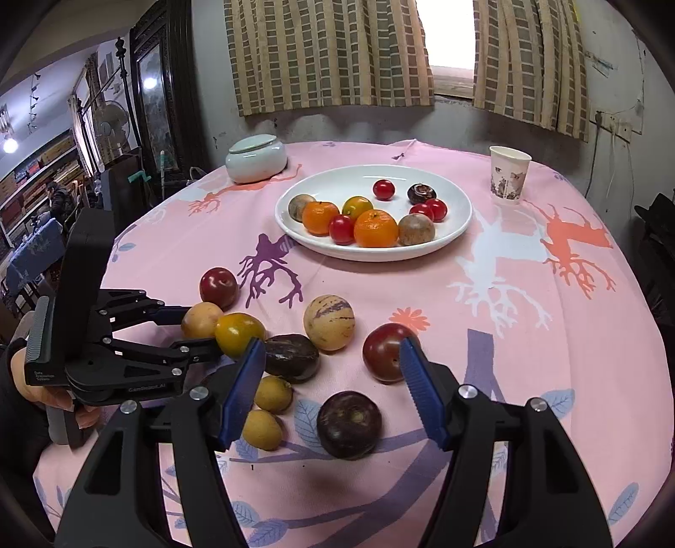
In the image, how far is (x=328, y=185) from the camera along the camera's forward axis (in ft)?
1.32

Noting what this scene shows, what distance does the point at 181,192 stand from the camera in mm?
514

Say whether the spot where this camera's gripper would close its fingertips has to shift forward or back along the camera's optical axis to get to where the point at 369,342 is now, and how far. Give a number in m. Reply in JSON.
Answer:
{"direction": "forward", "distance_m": 0.040}

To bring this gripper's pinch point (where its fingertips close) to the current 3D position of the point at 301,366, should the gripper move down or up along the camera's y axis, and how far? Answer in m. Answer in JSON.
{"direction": "down", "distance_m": 0.024}

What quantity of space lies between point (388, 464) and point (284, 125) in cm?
133.2

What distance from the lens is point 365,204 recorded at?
11.54 inches

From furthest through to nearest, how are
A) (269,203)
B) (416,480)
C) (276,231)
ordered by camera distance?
(269,203) > (276,231) > (416,480)

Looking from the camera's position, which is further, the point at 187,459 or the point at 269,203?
the point at 269,203

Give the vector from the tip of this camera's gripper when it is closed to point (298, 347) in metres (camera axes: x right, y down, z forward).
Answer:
(-0.025, 0.013, 0.042)

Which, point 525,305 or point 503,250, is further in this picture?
point 503,250

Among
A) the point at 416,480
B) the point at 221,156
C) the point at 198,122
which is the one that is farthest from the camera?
the point at 221,156

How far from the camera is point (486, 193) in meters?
0.36

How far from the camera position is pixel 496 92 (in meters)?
0.58

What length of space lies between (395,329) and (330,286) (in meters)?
0.10

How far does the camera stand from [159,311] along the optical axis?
19.5 cm

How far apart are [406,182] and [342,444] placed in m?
0.37

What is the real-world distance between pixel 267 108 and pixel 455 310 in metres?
1.16

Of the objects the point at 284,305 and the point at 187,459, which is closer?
the point at 187,459

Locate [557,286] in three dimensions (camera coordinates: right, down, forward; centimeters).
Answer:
(23.2, 1.1, 19.6)

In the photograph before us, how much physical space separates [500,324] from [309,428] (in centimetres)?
17.2

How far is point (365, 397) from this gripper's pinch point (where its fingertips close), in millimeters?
49

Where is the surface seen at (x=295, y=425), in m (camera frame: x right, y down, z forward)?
(-0.026, 0.102, 0.154)

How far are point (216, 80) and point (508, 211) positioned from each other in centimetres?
153.7

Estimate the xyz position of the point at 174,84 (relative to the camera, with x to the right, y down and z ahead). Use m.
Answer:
(-0.869, -1.042, 0.920)

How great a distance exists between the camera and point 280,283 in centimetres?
24.8

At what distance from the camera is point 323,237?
303mm

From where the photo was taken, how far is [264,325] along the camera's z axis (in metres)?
0.22
